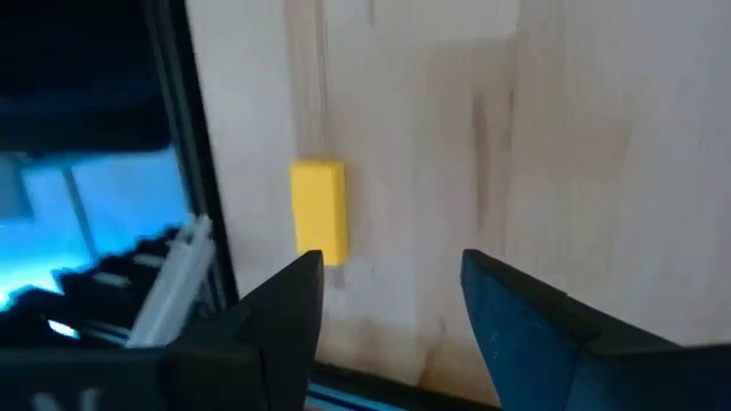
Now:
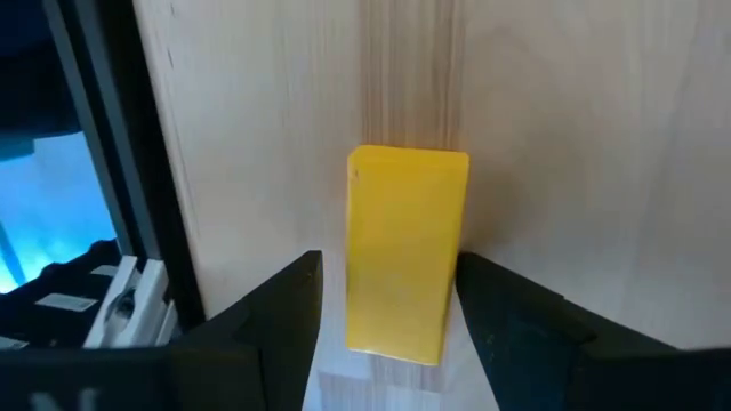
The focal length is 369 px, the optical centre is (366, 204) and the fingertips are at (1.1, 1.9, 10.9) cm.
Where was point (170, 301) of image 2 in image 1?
[211, 240]
